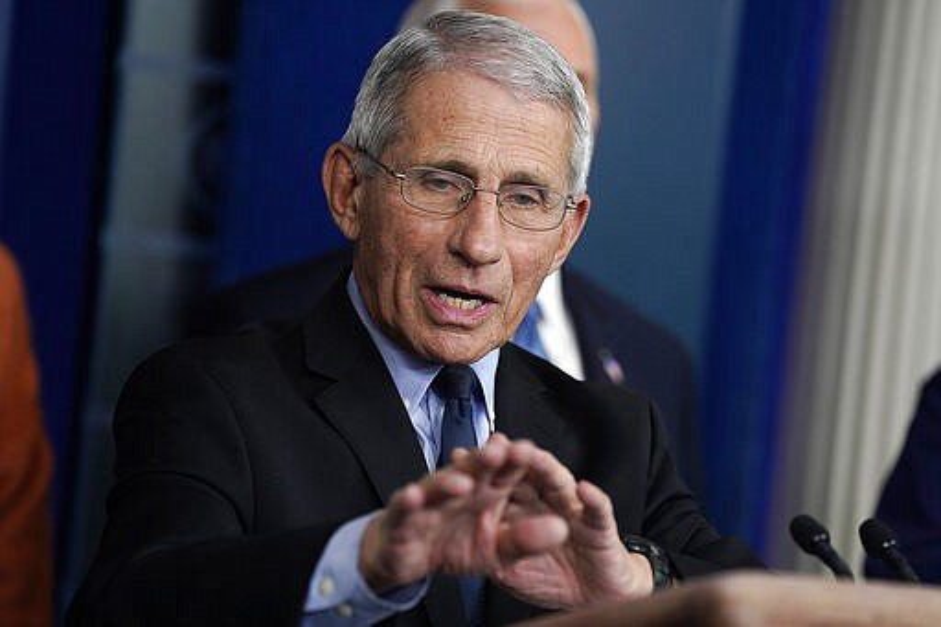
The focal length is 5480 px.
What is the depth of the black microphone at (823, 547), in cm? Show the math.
Edges: (792, 518), (853, 579)
Actual size across the view ≈ 5.2 cm
Size in pixels = √((853 − 792)² + (579 − 518)²) = 86 px
Distance = focal length × actual size / size in pixels = 5480 × 5.2 / 86 = 331.3 cm
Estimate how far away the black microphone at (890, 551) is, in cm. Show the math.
Edges: (870, 518), (904, 581)
Actual size across the view ≈ 4.4 cm
Size in pixels = √((904 − 870)² + (581 − 518)²) = 72 px
Distance = focal length × actual size / size in pixels = 5480 × 4.4 / 72 = 334.9 cm
